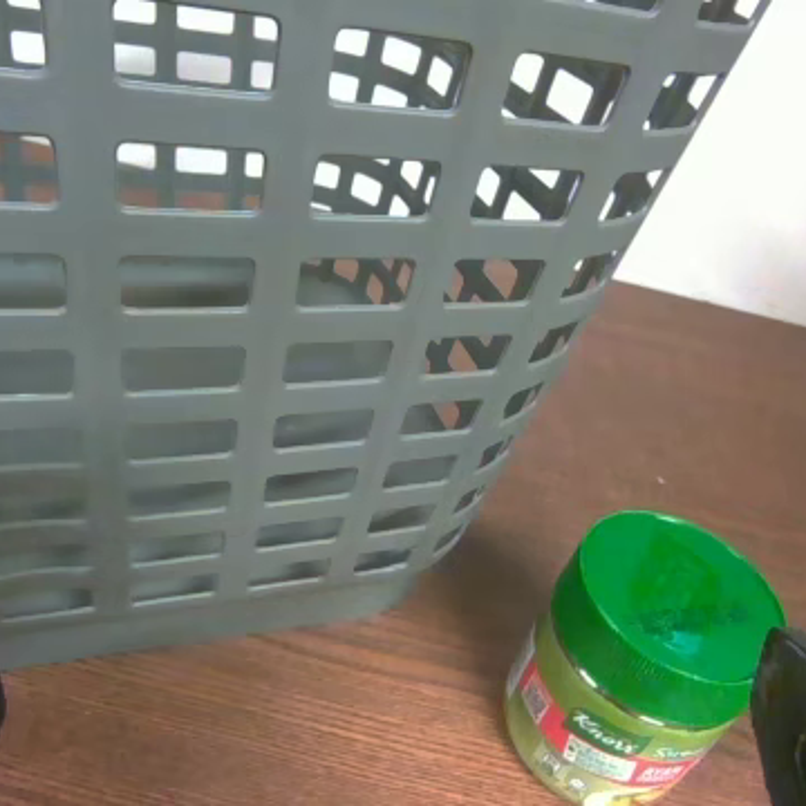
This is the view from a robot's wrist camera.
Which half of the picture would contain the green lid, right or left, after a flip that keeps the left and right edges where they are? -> right
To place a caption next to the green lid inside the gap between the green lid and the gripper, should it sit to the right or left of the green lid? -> left
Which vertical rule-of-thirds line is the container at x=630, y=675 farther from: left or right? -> left
